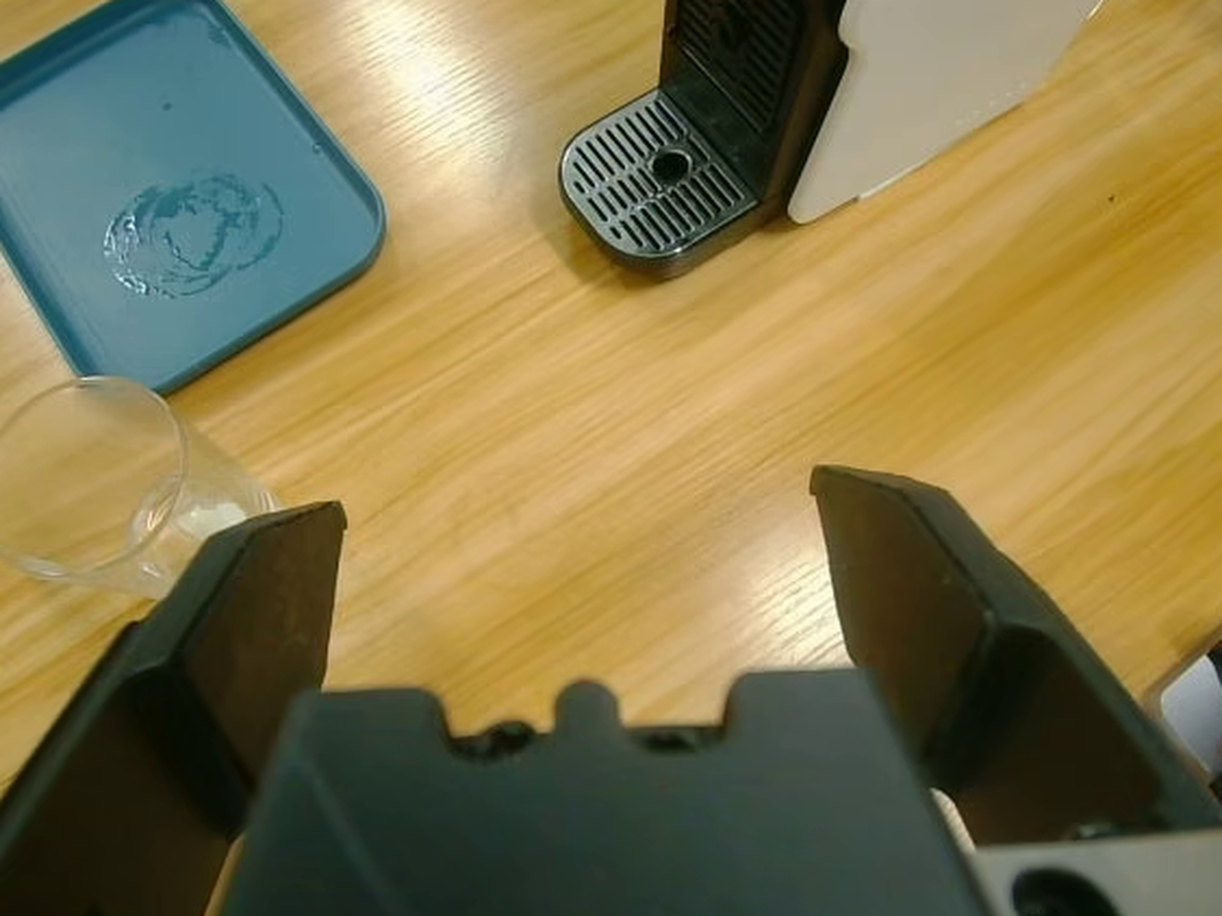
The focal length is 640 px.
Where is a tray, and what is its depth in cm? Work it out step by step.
Pixel: (168, 200)
Opposite edges: (14, 270), (297, 96)
Apparent size = √((297 - 14)² + (270 - 96)²) = 332 px
True size ≈ 17.1 cm
Distance from the camera = focal length × true size / apparent size = 640 × 17.1 / 332 = 33.0 cm
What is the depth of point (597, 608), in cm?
29.2
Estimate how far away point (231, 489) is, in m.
0.256
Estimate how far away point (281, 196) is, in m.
0.336
